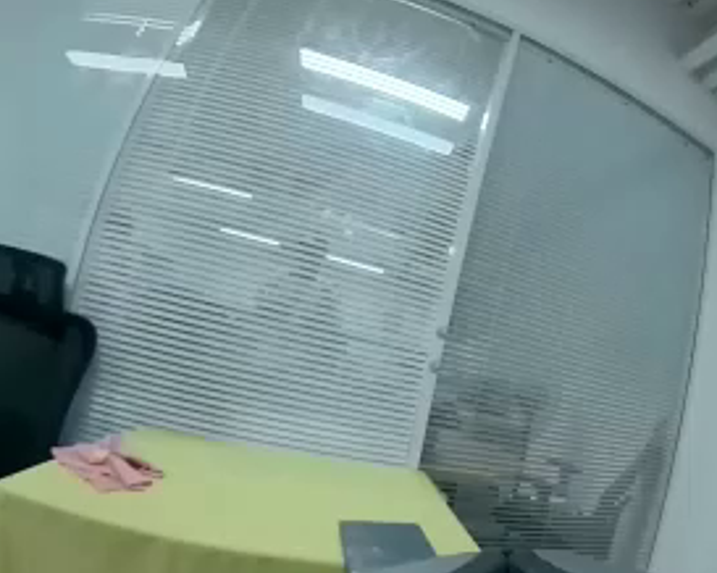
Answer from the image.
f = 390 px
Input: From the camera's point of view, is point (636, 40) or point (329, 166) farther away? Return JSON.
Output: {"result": "point (636, 40)"}
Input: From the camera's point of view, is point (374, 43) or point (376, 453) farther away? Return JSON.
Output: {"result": "point (374, 43)"}
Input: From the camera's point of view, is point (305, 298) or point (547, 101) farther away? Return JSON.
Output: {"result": "point (547, 101)"}
